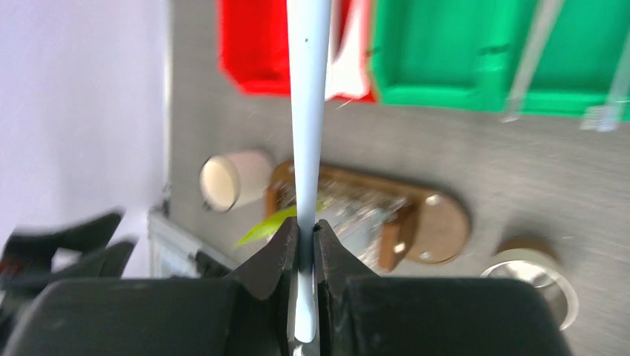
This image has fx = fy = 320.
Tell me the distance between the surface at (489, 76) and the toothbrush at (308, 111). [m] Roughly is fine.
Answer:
around 0.26 m
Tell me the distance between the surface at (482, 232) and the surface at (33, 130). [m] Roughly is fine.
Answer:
around 0.77 m
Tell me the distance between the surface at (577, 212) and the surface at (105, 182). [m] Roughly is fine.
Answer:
around 0.85 m
